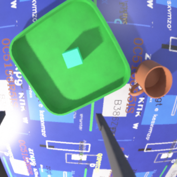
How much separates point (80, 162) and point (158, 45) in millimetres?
531

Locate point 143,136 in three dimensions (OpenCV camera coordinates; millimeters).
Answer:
(216, 179, 534)

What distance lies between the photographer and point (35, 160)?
0.59 meters

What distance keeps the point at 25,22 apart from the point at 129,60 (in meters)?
0.33

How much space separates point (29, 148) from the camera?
1.839 feet

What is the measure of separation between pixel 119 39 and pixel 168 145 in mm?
481

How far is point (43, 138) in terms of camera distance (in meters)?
0.54

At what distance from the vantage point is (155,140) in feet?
1.78

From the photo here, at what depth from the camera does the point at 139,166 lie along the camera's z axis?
0.60m

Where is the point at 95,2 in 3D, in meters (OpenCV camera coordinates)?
(0.026, -0.235, 0.368)

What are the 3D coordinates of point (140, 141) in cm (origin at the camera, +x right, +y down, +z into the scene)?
(20.8, 20.4, 54.3)

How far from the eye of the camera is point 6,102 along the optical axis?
1.577 ft

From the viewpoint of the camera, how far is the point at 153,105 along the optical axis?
19.11 inches

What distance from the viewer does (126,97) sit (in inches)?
18.62

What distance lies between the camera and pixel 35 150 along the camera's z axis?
0.56 metres
